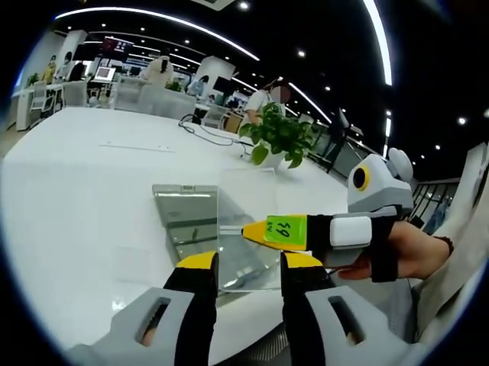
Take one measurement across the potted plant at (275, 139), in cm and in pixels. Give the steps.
Actual size ≈ 29.0 cm
Opposite edges: (248, 124), (303, 156)
Size in pixels = √((303 − 248)² + (156 − 124)²) = 64 px
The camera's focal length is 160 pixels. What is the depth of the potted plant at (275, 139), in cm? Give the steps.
Depth = focal length × actual size / size in pixels = 160 × 29.0 / 64 = 72.5 cm
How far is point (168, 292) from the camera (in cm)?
5.4
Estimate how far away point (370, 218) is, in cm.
9.3
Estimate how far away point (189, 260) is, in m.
0.091
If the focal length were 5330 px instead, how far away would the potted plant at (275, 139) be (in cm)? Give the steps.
Depth = focal length × actual size / size in pixels = 5330 × 29.0 / 64 = 2415.2 cm
